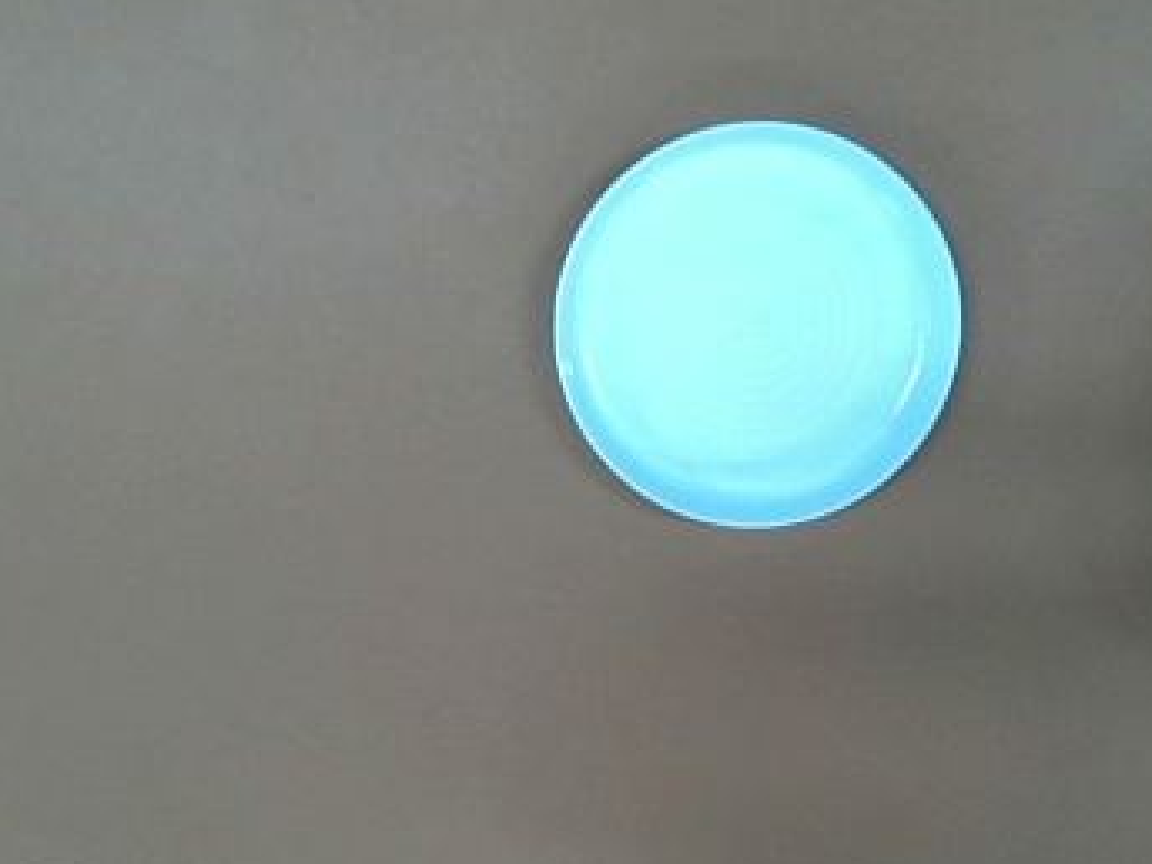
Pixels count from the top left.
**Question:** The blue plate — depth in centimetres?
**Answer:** 60.7 cm

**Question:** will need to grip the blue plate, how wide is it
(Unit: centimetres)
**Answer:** 18.7 cm

